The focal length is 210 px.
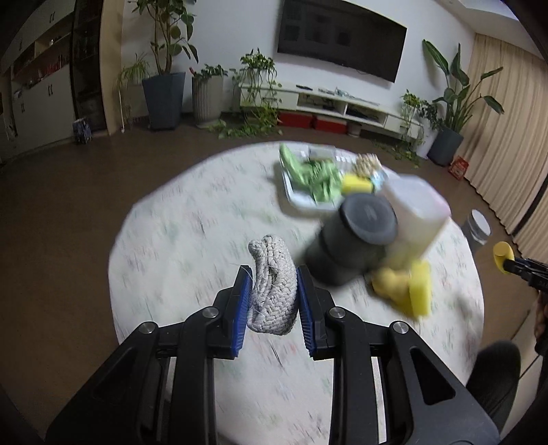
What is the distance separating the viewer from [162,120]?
1.620 meters

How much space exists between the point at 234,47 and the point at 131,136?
130.8cm

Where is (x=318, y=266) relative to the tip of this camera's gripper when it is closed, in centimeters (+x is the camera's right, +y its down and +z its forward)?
(5.7, 2.5, 12.6)

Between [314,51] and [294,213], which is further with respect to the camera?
[314,51]

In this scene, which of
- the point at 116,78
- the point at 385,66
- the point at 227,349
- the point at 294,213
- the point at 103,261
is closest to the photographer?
the point at 227,349

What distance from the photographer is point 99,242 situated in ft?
2.611

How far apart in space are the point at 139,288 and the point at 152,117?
1.942 meters

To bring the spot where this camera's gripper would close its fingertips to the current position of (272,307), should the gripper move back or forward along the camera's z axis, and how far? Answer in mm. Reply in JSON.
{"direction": "back", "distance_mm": 35}

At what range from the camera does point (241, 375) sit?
0.571ft

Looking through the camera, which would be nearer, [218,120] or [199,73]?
[199,73]

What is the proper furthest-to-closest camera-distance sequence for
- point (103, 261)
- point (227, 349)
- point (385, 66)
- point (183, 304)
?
point (385, 66), point (103, 261), point (183, 304), point (227, 349)

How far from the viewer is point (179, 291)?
0.233 metres

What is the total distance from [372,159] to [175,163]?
127.7 cm

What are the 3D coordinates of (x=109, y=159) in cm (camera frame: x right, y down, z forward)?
(-133.3, -48.7, 130.6)

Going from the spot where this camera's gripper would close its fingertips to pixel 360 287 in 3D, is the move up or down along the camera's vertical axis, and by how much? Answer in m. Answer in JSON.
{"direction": "down", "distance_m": 0.062}

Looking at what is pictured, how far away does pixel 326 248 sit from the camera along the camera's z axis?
22.7 centimetres

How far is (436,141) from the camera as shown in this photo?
6.342 ft

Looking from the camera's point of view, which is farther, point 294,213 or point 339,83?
point 339,83

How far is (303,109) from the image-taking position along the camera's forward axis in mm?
1796

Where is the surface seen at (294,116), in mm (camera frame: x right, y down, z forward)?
(220, -1004, 1911)

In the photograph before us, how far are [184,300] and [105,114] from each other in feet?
7.675

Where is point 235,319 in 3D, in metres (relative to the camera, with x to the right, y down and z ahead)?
(-0.014, 0.039, 0.075)

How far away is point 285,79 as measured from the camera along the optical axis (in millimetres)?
1790

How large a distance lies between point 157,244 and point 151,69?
2.071 metres

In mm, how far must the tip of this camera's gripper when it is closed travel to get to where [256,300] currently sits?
32

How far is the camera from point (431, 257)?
0.325 meters

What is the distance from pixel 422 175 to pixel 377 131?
73.3 cm
